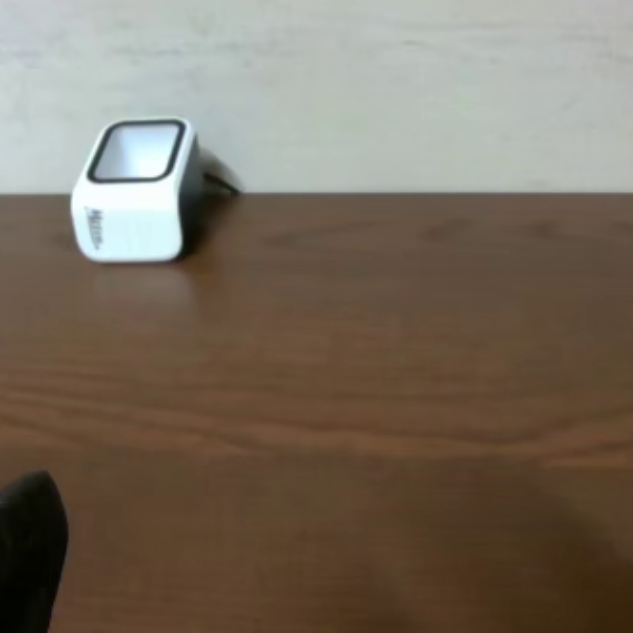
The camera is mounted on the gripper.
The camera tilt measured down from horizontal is 34 degrees.
